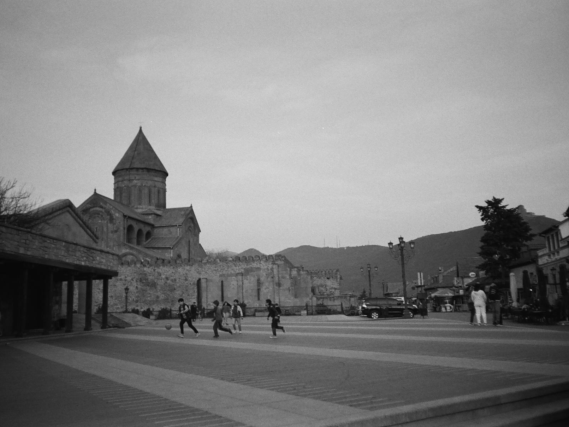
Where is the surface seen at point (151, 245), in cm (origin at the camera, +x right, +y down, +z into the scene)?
(-1697, 413, 6268)

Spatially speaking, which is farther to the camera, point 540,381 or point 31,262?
point 31,262

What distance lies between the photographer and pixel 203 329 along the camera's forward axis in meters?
25.7

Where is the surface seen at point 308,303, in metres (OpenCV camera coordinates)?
(2.47, 9.19, 50.19)

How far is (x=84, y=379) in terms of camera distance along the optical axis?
8566mm

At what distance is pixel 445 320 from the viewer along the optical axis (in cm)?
2615

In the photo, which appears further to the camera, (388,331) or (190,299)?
(190,299)

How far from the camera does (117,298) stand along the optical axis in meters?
50.9

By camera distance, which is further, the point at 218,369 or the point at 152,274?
the point at 152,274

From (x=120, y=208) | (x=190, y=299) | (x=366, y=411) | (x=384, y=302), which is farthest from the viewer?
(x=120, y=208)

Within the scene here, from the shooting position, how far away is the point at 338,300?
5256 cm

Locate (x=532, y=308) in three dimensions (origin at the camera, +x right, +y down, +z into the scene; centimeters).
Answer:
(1058, 407, 2115)

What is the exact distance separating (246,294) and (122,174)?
29271 mm

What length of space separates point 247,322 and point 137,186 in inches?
1601

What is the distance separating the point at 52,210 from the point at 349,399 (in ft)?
96.5

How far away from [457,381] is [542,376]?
1251mm

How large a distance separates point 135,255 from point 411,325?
40012mm

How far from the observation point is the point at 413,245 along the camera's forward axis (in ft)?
117

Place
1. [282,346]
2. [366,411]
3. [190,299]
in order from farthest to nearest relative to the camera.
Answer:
[190,299], [282,346], [366,411]

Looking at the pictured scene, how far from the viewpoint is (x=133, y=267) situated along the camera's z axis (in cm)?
5101

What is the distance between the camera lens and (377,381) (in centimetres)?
718

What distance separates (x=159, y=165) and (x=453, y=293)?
42.2 metres

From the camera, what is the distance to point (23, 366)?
10735 millimetres
